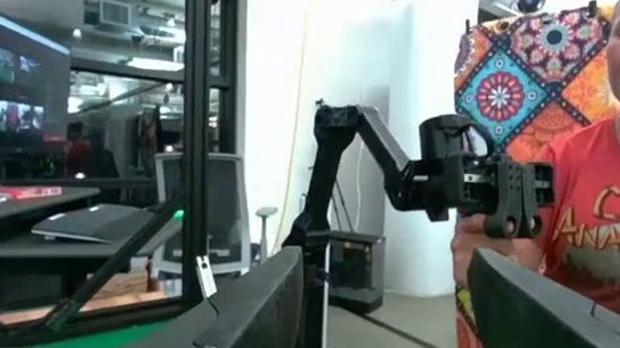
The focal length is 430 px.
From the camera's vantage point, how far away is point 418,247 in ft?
11.13

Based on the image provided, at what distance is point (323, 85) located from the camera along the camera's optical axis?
3608 mm

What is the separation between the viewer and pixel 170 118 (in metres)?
3.72

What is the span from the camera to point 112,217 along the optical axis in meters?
1.35

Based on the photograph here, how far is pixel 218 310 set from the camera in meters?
0.07

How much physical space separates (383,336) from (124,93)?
2721mm

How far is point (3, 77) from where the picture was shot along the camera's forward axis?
1.26m

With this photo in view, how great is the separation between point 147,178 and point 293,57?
1.56m

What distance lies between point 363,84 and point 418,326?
197.9cm

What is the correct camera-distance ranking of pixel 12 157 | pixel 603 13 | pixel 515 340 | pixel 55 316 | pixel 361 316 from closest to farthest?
pixel 515 340 → pixel 55 316 → pixel 12 157 → pixel 603 13 → pixel 361 316

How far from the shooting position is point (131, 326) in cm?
75.5

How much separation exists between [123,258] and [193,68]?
0.35 meters

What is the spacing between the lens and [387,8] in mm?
3563

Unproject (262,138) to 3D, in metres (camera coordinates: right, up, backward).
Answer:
(-0.374, 0.284, -3.595)

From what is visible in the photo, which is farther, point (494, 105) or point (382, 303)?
point (382, 303)

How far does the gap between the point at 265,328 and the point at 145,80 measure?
386.0 cm

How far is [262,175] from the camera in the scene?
11.978 ft

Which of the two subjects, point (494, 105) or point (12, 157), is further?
point (494, 105)

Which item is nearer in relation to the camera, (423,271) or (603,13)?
(603,13)

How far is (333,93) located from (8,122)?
2.61m

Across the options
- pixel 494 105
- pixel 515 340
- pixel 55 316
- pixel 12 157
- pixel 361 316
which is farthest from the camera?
pixel 361 316

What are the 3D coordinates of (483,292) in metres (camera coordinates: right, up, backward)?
(0.039, -0.027, -0.094)

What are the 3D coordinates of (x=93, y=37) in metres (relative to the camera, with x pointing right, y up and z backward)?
(-1.630, 1.032, -3.477)
